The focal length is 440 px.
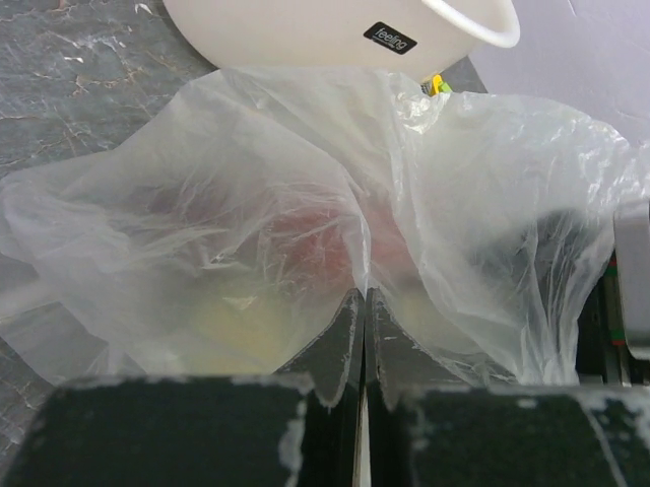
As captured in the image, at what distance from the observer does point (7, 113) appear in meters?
0.22

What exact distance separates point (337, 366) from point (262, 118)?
0.439 ft

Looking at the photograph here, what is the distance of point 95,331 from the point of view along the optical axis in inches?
7.66

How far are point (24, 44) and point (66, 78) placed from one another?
0.02 meters

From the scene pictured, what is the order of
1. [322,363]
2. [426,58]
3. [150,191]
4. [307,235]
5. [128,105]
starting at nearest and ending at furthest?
1. [322,363]
2. [307,235]
3. [150,191]
4. [128,105]
5. [426,58]

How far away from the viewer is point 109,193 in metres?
0.21

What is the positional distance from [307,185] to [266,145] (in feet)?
0.08

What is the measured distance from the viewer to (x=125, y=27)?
28.3 centimetres

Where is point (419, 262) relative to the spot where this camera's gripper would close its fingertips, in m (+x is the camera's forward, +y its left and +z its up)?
(0.034, -0.026, 0.011)

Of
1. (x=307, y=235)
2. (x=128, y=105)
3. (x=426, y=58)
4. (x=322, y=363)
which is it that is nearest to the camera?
(x=322, y=363)

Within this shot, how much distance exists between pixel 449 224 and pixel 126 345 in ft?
0.48

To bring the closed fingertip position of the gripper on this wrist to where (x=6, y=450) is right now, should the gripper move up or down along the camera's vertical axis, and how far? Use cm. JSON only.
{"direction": "down", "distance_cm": 5.7}

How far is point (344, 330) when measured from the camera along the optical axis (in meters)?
0.11

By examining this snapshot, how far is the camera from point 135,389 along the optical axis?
35 mm

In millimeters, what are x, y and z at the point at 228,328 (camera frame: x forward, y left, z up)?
(189, 40, -36)

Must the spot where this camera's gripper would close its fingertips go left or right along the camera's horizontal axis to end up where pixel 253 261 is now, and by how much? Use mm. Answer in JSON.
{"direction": "left", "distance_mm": 44}

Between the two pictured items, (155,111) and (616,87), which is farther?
(616,87)

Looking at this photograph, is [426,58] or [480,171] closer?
[480,171]

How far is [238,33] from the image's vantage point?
0.922ft

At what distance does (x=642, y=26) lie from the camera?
59.8cm

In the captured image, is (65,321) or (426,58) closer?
(65,321)

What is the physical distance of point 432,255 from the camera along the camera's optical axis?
0.604 ft

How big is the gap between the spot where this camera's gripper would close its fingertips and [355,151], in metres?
0.07

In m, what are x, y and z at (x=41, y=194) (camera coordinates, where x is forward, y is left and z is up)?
(0.207, 0.124, 0.022)

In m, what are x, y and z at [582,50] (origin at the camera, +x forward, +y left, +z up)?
(0.653, -0.407, 0.307)

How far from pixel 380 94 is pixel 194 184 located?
0.09m
